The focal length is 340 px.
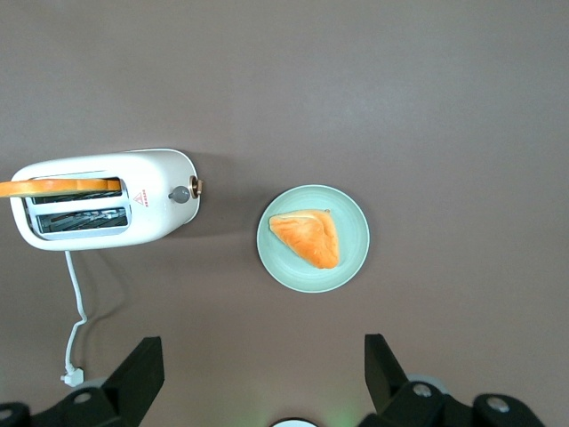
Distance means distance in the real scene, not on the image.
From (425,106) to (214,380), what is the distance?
26.03 inches

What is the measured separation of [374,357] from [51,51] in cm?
71.8

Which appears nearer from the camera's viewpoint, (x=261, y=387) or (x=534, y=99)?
(x=534, y=99)

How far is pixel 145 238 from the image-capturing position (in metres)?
0.48

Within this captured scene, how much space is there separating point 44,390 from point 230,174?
607mm

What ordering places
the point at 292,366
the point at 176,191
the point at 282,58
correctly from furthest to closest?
the point at 292,366 → the point at 282,58 → the point at 176,191

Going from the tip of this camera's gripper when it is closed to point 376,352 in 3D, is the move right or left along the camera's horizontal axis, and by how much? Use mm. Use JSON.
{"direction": "right", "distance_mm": 41}

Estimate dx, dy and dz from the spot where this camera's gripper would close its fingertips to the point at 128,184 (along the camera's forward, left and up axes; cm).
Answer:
(30.4, 20.5, 9.3)

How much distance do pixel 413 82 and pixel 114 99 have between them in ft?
1.70

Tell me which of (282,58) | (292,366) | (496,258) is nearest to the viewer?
(282,58)

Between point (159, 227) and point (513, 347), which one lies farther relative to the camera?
point (513, 347)

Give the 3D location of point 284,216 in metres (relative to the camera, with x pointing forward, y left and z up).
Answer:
(0.608, 0.008, -0.004)

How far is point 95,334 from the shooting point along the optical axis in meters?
0.68

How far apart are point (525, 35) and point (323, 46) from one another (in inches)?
13.16

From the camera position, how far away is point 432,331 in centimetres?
66.5

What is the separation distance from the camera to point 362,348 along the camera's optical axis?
0.68 m

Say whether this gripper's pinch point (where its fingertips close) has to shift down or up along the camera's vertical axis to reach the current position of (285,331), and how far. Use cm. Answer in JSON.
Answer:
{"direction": "down", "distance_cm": 17.7}

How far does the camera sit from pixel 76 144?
612 millimetres

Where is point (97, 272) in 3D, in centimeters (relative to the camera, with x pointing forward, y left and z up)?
(65.8, 36.9, -11.3)

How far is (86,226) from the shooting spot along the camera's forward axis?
0.49 metres

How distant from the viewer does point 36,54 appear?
1.918ft

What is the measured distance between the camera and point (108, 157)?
45.8 cm

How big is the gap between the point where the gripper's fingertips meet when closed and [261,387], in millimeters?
621

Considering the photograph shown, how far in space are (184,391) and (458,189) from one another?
2.195 ft

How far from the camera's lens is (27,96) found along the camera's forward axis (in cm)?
59.8

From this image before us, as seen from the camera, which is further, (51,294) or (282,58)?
(51,294)

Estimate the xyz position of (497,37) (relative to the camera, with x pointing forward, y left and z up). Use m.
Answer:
(0.563, -0.347, 0.293)
